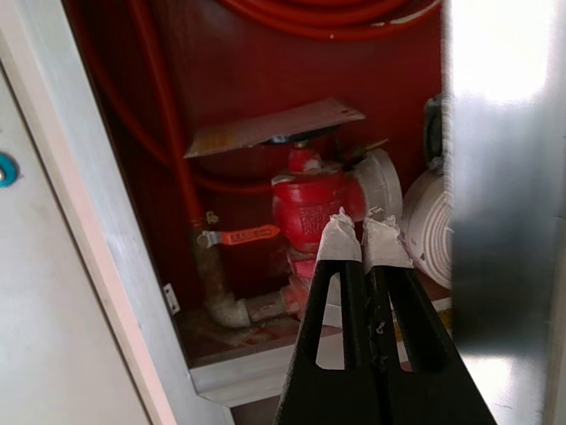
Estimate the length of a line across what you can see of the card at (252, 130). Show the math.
Actual size ≈ 19.7 cm
Edges: (190, 145), (354, 108)
Size in the image = √((354 − 190)² + (145 − 108)²) = 168 px
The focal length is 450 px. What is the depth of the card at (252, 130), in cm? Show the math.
Distance from the camera = focal length × actual size ÷ size in the image = 450 × 19.7 ÷ 168 = 52.8 cm
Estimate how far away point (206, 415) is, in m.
0.584
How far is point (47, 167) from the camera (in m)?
0.627
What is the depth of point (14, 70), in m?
0.570
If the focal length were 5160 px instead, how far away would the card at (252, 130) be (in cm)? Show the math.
Distance from the camera = focal length × actual size ÷ size in the image = 5160 × 19.7 ÷ 168 = 605.1 cm
